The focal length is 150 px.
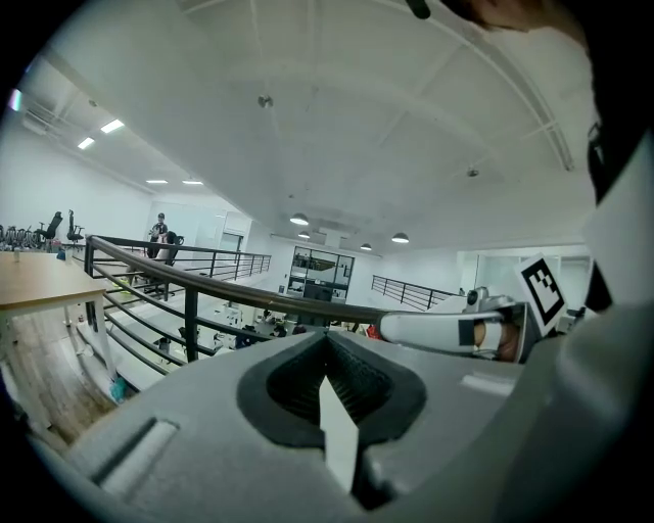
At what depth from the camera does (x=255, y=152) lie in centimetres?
304.9

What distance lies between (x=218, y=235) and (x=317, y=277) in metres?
5.277

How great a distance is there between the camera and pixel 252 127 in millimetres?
2441

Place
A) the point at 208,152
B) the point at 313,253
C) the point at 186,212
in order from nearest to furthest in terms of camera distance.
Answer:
1. the point at 208,152
2. the point at 186,212
3. the point at 313,253

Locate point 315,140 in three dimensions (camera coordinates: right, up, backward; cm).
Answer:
(-22.3, 244.9, -272.3)

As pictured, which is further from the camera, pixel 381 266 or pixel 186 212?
pixel 381 266

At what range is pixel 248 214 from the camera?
4.296 m

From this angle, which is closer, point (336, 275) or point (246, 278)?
point (246, 278)

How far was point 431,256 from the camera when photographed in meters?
5.206

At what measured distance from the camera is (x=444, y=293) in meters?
3.946

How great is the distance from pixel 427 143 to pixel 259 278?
6.857 metres

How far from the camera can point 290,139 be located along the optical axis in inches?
108.42

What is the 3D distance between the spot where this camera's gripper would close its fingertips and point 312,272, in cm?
837.8

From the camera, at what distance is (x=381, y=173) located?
332.3 centimetres

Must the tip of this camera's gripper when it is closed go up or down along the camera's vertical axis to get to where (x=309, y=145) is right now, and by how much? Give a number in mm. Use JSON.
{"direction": "up", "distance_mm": 2504}

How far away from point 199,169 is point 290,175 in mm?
2530

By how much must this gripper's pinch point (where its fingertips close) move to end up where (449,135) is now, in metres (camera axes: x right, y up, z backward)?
(2.107, 2.187, -1.686)

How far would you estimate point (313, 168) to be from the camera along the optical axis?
3599mm

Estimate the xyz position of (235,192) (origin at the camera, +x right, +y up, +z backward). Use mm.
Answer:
(-2131, 1570, -3175)

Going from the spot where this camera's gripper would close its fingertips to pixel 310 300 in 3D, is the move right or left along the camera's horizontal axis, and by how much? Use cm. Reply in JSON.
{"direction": "left", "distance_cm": 8.2}

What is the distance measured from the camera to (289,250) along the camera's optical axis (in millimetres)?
8118

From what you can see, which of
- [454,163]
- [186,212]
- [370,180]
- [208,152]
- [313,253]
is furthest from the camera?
[313,253]

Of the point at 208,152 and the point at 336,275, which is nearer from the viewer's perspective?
the point at 208,152

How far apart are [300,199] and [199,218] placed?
3898mm

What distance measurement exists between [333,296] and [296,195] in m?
5.781

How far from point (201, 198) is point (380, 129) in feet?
20.727

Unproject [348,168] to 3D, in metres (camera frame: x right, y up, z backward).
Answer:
(0.553, 2.205, -3.400)
